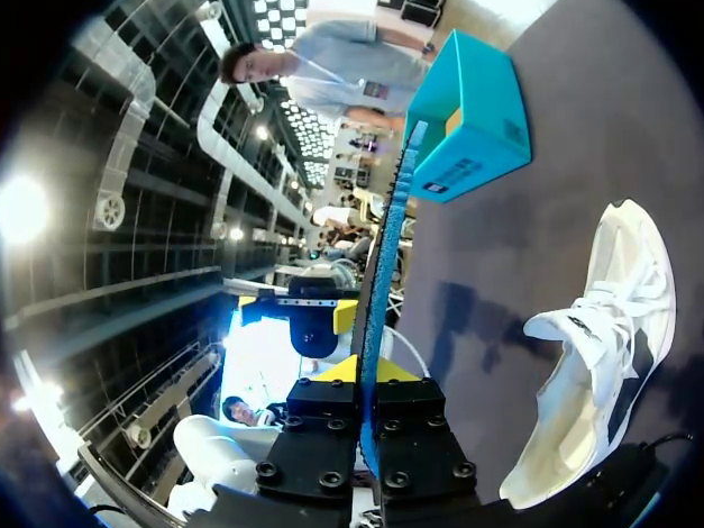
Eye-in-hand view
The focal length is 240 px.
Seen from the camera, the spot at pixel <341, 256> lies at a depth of 3.46 m.
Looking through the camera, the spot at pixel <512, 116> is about 0.27 m away.
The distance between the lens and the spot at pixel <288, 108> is 6.61 m.
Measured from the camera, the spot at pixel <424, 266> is 0.71 m away.
